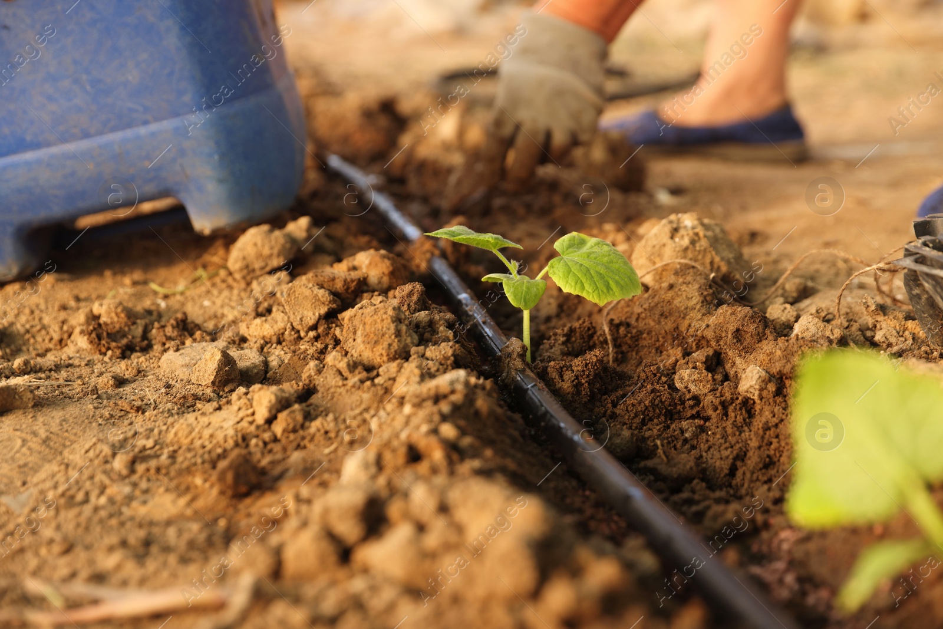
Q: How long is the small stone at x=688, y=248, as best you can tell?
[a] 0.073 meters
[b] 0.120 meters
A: [a]
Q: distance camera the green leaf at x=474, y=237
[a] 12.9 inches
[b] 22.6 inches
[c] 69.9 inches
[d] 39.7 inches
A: [b]
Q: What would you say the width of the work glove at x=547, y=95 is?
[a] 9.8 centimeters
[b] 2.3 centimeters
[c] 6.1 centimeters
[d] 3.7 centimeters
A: [a]
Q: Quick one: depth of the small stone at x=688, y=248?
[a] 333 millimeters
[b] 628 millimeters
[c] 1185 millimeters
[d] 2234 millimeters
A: [b]
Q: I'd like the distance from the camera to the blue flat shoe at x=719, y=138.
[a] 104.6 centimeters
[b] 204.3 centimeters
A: [a]
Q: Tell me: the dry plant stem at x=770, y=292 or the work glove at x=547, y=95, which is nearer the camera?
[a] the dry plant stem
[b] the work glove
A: [a]
